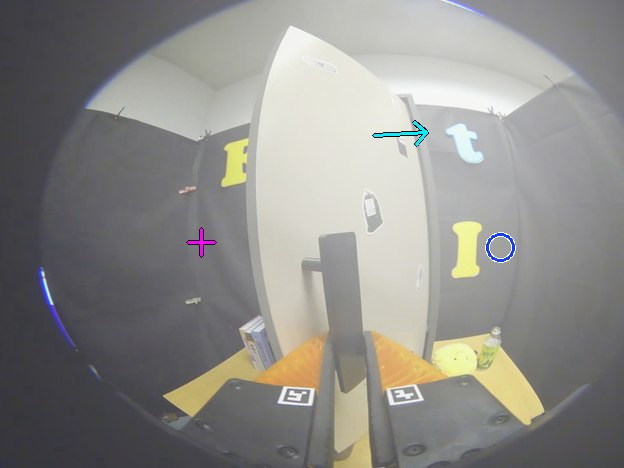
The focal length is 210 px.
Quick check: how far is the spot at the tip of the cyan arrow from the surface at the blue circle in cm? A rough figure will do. About 80 centimetres
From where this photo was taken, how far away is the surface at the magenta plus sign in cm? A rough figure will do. About 103 centimetres
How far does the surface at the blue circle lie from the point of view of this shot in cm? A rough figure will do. About 77 centimetres
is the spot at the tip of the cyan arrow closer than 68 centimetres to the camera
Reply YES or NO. NO
